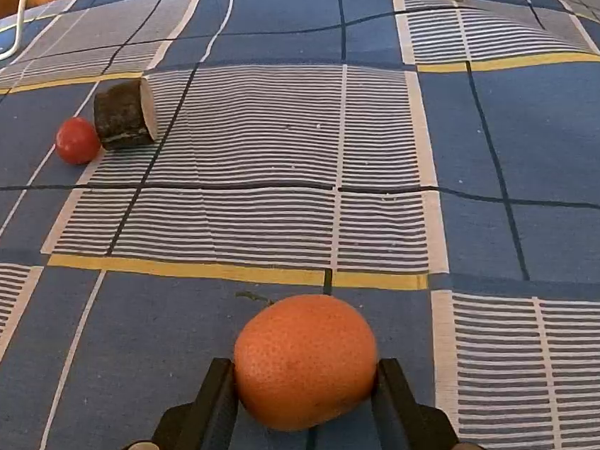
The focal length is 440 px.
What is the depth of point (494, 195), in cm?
17.8
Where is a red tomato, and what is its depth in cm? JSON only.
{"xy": [74, 141], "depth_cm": 20.1}
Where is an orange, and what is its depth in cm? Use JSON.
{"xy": [307, 352], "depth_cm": 10.5}
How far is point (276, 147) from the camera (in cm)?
20.5
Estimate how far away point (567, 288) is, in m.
0.147
